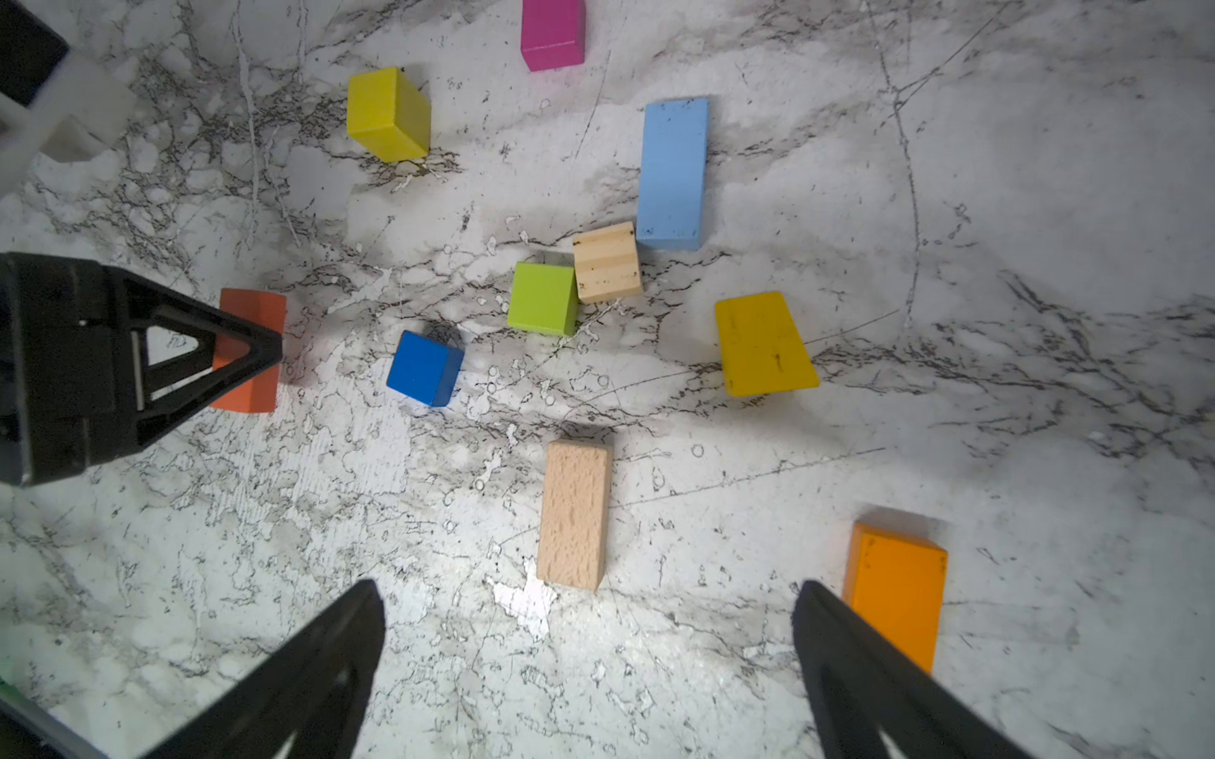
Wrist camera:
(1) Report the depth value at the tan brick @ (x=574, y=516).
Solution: 19.1cm
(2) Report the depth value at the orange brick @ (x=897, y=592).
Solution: 16.0cm
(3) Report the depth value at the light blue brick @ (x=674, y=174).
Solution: 19.1cm
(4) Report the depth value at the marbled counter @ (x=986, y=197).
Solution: 17.3cm
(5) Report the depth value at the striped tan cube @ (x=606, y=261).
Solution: 19.7cm
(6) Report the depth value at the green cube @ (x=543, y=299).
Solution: 20.2cm
